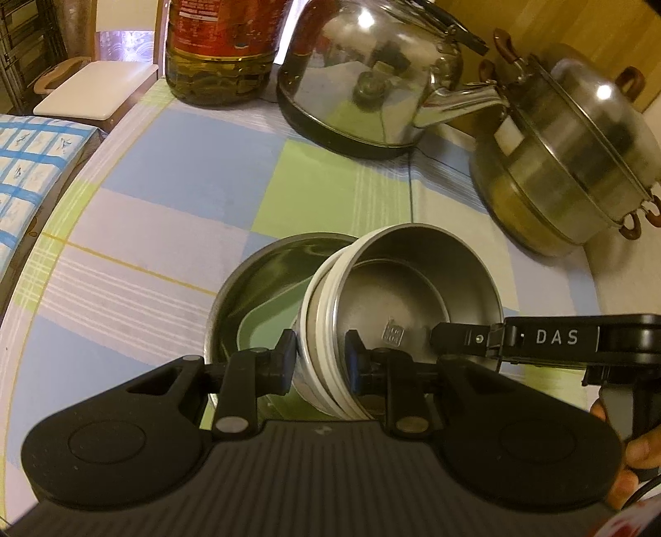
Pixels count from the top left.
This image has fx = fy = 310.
Input: distance the steel kettle seen at [363, 83] and point [209, 141]
(Unit: centimetres)
If it isn't there, say "null".
Output: 19.3
Input: Determine the distance from point [154, 253] to point [208, 134]. (Unit: centimetres)
Output: 17.0
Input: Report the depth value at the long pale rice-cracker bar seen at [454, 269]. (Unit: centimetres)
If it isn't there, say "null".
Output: null
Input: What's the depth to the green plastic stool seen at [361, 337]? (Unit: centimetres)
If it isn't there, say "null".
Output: null
Input: Next: point [445, 177] or the green plate, which is closer to the camera? If it isn't there, say "null".
Output: green plate
Input: How far is point [248, 96] from where the picture was taken? (Unit: centimetres)
Output: 36.8
Input: Point [286, 161] is how far from the wide steel dish seen at [256, 280]? (Unit: centimetres)
If it isn't there, say "null".
Output: 17.1
Input: What is the distance between the camera and the checked tablecloth seen at [166, 186]? (Unit: centimetres)
If it isn't there, say "null".
Output: 28.6
